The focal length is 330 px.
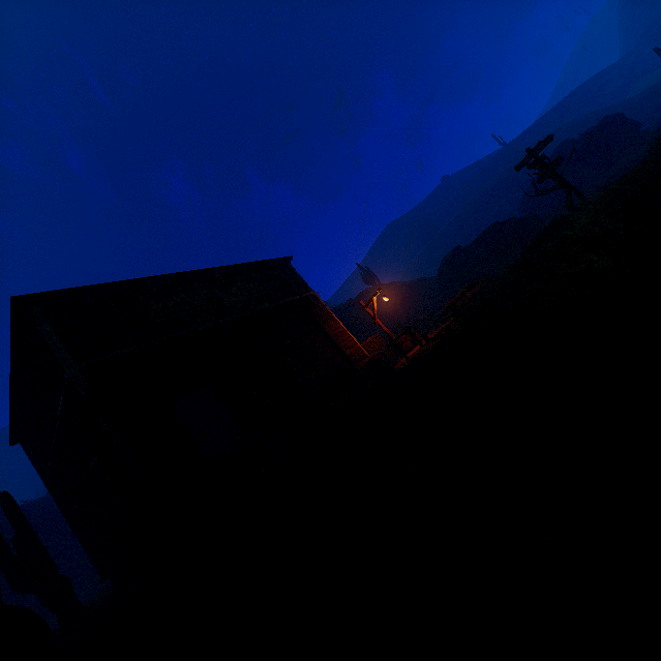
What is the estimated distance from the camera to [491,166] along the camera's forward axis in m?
75.7

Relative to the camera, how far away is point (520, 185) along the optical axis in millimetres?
53250

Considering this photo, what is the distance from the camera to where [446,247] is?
2444 inches

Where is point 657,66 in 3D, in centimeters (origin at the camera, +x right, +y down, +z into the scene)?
(7001, -5654, 7046)

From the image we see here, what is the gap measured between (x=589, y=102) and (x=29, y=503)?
389 ft

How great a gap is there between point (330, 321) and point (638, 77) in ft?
340

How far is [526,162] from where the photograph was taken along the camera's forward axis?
45.9ft

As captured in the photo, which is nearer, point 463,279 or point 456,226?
point 463,279

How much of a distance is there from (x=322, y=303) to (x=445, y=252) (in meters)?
53.1

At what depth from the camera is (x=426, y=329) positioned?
2248 cm

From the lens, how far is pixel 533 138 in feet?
243

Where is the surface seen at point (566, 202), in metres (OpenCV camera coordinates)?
(11.61, -6.33, 16.20)

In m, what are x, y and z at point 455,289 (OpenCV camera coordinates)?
(11.01, -3.68, 28.91)

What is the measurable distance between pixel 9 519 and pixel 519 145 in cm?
9544

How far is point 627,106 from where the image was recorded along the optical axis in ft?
165

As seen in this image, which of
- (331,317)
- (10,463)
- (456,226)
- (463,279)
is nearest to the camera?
(331,317)

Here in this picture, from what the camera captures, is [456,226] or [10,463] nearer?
[456,226]

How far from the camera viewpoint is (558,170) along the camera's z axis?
3584 cm

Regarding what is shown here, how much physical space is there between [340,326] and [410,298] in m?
20.9

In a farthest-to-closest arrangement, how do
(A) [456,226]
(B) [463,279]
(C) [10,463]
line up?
(C) [10,463], (A) [456,226], (B) [463,279]

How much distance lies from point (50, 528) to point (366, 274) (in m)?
38.7

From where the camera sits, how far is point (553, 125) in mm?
74601

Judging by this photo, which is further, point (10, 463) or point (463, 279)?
point (10, 463)
